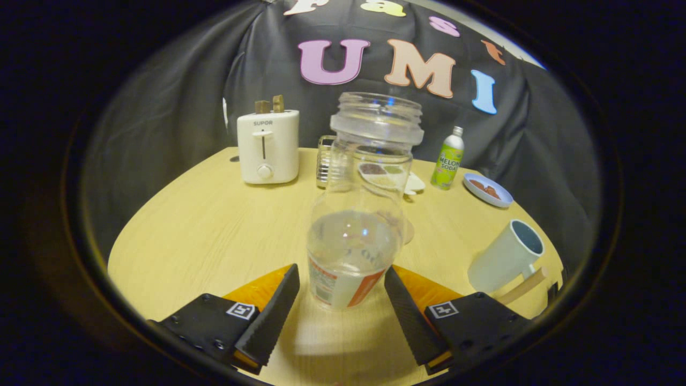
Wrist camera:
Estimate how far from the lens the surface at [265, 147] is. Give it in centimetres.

27.9 centimetres.

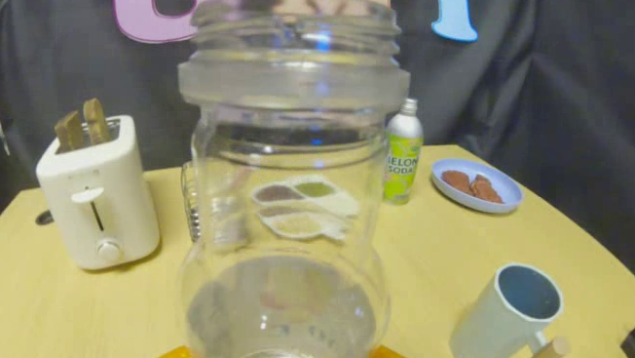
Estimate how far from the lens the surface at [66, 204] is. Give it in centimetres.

25.9 centimetres.

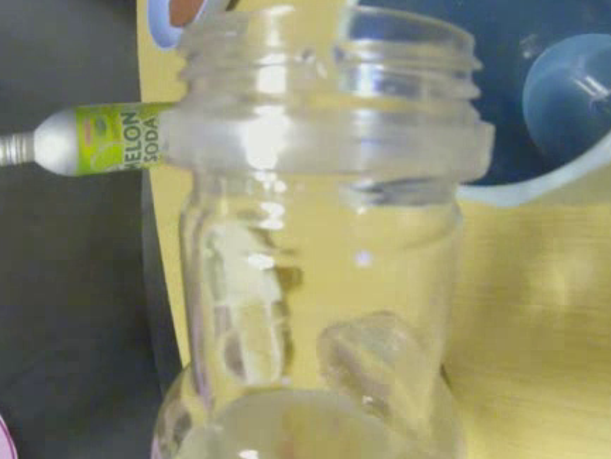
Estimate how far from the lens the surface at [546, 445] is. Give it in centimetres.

18.4 centimetres.

